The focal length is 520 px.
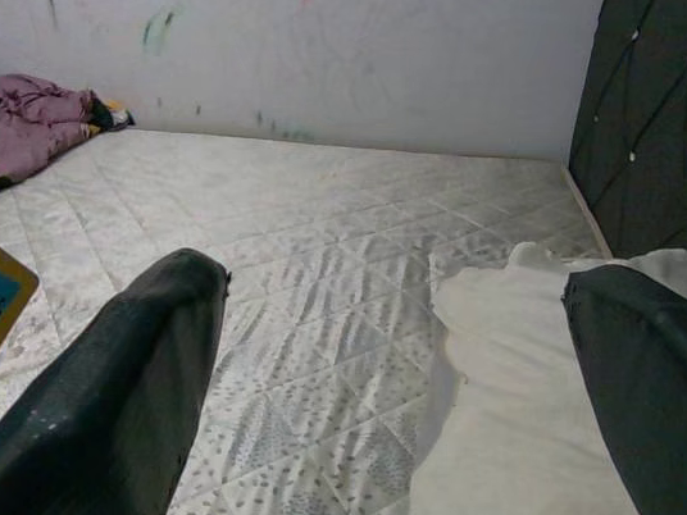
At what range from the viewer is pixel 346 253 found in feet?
3.094

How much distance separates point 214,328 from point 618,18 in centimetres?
120.1

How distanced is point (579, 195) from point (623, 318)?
1.182 metres

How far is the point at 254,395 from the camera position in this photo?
2.116 feet

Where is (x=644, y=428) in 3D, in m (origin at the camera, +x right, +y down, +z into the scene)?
(0.045, 0.026, 0.077)

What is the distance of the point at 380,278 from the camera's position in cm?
87.3

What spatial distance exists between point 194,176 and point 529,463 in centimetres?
105.7

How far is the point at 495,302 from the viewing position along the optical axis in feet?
1.925

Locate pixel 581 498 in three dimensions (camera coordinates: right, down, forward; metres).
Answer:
(0.162, 0.165, 0.352)

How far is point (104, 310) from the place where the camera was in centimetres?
7.3

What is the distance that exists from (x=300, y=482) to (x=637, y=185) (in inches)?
27.88

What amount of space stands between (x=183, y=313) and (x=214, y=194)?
1129 mm

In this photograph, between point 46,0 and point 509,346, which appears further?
point 46,0

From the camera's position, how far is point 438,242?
0.979m

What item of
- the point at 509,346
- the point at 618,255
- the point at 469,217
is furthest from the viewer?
the point at 469,217

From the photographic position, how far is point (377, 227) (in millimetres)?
1034

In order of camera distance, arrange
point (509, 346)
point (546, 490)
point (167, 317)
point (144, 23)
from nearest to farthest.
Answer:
point (167, 317)
point (546, 490)
point (509, 346)
point (144, 23)

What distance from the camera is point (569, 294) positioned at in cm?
10.3

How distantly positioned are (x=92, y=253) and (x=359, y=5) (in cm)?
86.4

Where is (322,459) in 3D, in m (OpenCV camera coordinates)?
(-0.022, 0.219, 0.567)

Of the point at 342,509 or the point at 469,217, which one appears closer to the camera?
the point at 342,509

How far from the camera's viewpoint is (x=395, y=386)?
66.2cm

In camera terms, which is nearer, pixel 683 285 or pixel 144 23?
pixel 683 285
